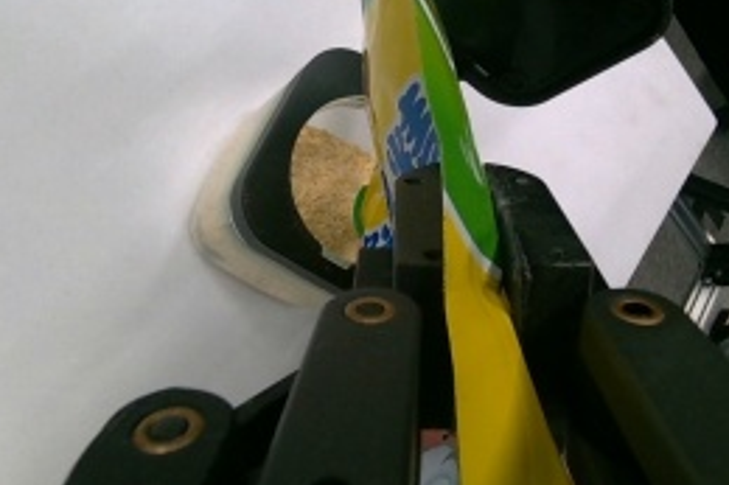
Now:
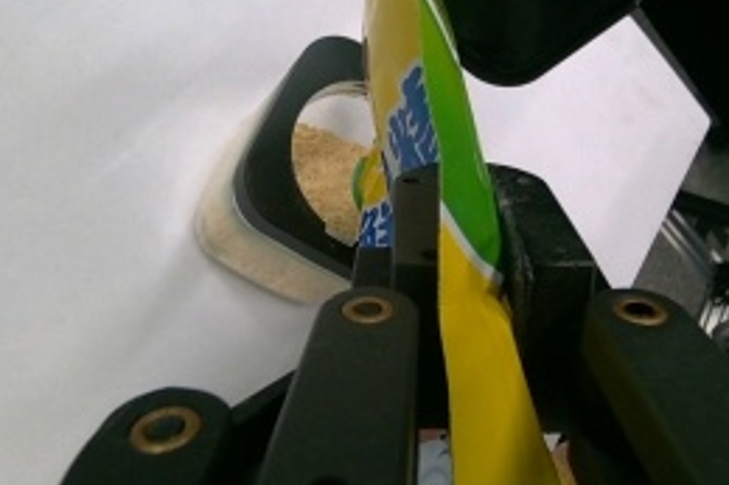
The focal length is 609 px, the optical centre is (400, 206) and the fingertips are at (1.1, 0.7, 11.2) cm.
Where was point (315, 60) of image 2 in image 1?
[318, 75]
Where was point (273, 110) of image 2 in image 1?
[274, 126]
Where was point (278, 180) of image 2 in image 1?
[276, 202]
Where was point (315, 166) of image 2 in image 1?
[314, 168]
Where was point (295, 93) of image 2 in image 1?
[297, 111]
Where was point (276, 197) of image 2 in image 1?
[272, 219]
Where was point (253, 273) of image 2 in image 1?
[249, 276]
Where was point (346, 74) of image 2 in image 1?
[347, 90]
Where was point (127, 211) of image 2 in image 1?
[123, 208]
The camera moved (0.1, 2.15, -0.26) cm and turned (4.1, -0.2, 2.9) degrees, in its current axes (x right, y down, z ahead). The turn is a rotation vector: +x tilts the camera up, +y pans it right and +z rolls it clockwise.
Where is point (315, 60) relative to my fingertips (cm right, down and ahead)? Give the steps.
Match in image 1: (318, 75)
Lens distortion: small
Without the rotation = (318, 75) rotated by (-4.1, 0.2, -2.9) degrees = (316, 124)
Disparity in y = 124 - 60 = 64 px
Pixels from centre = 124 - 206 = -82 px
Depth = (focal length * move down - pixels from centre * move ahead) / disparity = (609 * 2.15 - (-82) * (-0.26)) / 64 = (1309.35 - 21.32) / 64 = 1288.03 / 64 = 20.1 cm
Right of the camera = (x - centre x) * depth / focal length = (315 - 400) * 20.1 / 609 = -2.8 cm
Down from the camera = (y - centre y) * depth / focal length = (60 - 206) * 20.1 / 609 = -4.8 cm
Offset = (right, down, depth) - fingertips = (-2.8, -4.8, 20.1) - (1.1, 0.7, 11.2) = (-3.9, -5.5, 8.9) cm
If I closed now, would that point be between the fingertips? no
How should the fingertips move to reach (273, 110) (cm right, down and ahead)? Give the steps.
Match in image 1: (274, 126)
Lens distortion: small
Without the rotation = (274, 126) rotated by (-4.1, 0.2, -2.9) degrees = (274, 176)
Disparity in y = 176 - 110 = 66 px
Pixels from centre = 176 - 206 = -30 px
Depth = (focal length * move down - pixels from centre * move ahead) / disparity = (609 * 2.15 - (-30) * (-0.26)) / 66 = (1309.35 - 7.8) / 66 = 1301.55 / 66 = 19.7 cm
Right of the camera = (x - centre x) * depth / focal length = (273 - 400) * 19.7 / 609 = -4.1 cm
Down from the camera = (y - centre y) * depth / focal length = (110 - 206) * 19.7 / 609 = -3.1 cm
Offset = (right, down, depth) - fingertips = (-4.1, -3.1, 19.7) - (1.1, 0.7, 11.2) = (-5.2, -3.8, 8.5) cm
If I closed now, would that point be between the fingertips? no
